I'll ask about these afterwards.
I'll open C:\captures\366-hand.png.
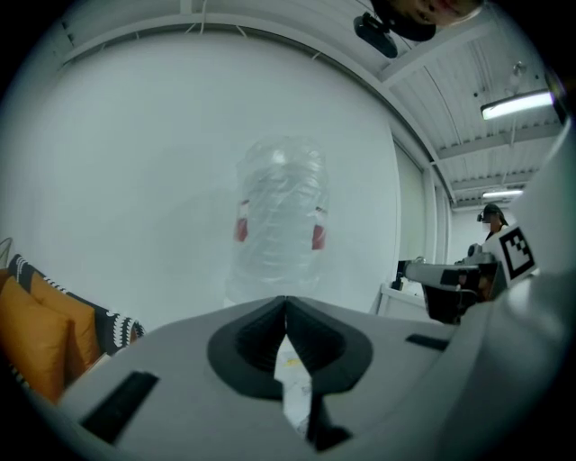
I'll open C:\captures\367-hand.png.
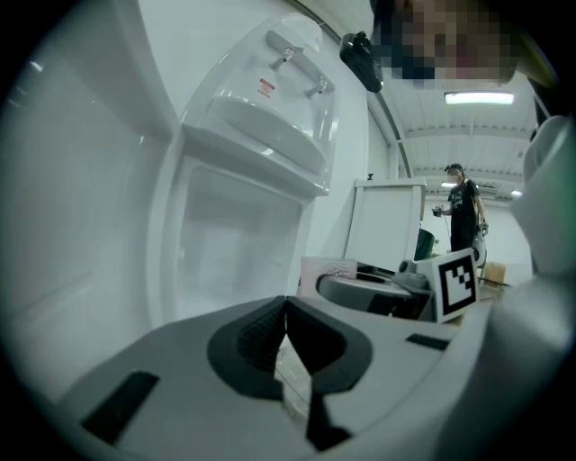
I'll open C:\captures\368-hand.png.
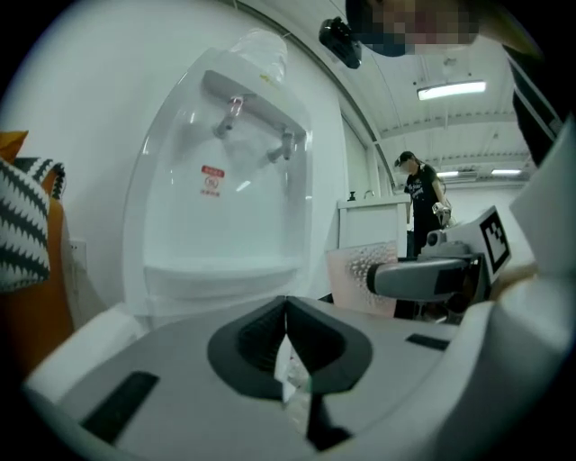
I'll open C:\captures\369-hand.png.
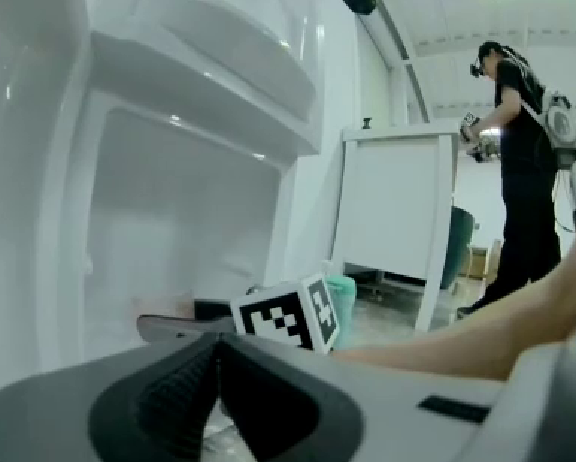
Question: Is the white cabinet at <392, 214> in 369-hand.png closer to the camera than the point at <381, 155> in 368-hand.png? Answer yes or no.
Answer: yes

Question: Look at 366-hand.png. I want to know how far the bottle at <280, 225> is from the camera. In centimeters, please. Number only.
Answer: 29.2

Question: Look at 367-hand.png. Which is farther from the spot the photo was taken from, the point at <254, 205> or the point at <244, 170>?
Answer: point at <254, 205>

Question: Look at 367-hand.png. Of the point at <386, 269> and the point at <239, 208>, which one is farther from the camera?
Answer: point at <386, 269>

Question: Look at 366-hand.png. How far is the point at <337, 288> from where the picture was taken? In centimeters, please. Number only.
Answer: 69.1

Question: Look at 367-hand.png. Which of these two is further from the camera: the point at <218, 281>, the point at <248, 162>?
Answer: point at <218, 281>

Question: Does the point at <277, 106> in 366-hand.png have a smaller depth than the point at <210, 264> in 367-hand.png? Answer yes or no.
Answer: no

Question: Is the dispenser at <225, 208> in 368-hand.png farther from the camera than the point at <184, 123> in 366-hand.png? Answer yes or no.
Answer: no

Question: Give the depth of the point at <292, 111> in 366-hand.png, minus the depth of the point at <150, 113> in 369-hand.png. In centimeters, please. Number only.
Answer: 45.5

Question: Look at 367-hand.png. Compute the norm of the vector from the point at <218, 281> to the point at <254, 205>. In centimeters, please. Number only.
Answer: 24.3

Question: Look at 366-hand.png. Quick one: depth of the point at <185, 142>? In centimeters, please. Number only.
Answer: 42.3

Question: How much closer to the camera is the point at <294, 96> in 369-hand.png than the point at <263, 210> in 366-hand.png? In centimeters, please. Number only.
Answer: 7.3

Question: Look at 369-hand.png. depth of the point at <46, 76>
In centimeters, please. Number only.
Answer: 5.8

